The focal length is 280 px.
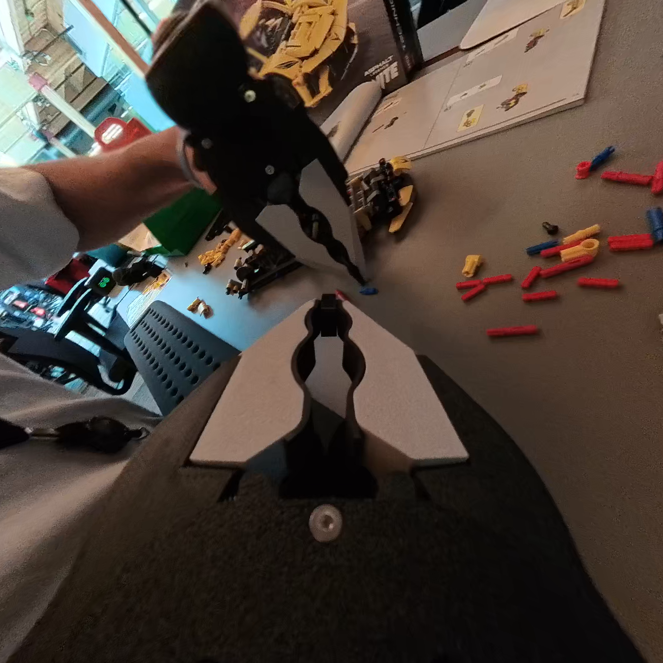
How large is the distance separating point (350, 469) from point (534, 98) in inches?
13.51

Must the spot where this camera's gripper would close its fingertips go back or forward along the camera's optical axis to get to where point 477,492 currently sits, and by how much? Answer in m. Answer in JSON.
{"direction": "back", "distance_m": 0.094}

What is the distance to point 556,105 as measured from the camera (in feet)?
0.739

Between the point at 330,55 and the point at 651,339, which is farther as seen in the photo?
the point at 330,55

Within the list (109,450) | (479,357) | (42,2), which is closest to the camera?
(479,357)

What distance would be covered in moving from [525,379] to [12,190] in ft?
1.465

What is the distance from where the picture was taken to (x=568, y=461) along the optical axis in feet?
0.398

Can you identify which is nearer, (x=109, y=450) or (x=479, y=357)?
(x=479, y=357)

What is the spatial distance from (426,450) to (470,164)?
28.2 centimetres

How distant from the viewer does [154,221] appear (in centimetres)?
56.5

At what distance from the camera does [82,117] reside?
458.2 cm

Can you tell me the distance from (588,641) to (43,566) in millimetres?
271

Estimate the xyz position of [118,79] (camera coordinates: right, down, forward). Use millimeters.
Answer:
(-3477, -4107, 4535)

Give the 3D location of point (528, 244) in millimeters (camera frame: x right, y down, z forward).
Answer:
(130, -57, 183)

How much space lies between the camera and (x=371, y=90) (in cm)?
42.5

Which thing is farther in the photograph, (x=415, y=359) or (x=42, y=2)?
(x=42, y=2)

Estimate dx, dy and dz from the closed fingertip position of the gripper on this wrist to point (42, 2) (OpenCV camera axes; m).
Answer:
(-4.151, -4.723, 3.850)

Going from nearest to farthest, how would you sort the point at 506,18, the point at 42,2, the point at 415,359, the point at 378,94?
the point at 415,359
the point at 506,18
the point at 378,94
the point at 42,2

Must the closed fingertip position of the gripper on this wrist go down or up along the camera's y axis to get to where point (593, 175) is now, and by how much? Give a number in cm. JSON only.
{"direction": "up", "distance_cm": 8.7}

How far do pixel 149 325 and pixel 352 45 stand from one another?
528 millimetres

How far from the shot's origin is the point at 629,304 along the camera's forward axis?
137 mm

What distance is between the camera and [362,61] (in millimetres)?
421

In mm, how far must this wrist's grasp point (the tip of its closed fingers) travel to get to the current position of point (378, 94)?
454

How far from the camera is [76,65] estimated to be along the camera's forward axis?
447.8cm

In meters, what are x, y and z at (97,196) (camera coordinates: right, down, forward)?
(-0.240, -0.138, 0.285)

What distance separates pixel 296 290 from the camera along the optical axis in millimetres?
309

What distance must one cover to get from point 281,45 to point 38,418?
0.601 meters
